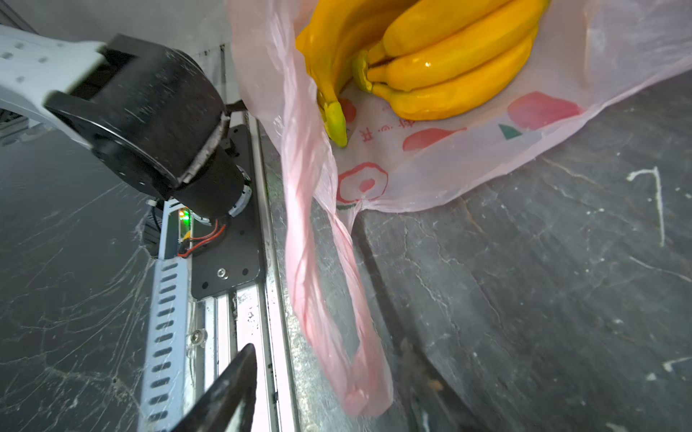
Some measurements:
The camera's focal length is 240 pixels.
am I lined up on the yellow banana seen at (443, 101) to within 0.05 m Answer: nope
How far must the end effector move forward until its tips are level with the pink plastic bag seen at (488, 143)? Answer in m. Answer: 0.182 m from the fingertips.
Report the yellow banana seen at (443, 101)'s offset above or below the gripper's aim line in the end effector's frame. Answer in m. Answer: The up/down move of the end effector in its own frame that lines it up with the yellow banana seen at (443, 101) is 0.076 m up.
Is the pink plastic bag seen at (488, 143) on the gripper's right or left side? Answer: The answer is right.
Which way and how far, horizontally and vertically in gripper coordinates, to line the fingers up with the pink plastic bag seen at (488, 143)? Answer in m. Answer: Shift 0.151 m to the right and 0.042 m up.
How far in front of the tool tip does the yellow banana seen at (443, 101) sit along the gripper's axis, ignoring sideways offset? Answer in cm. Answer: 20.1 cm more.
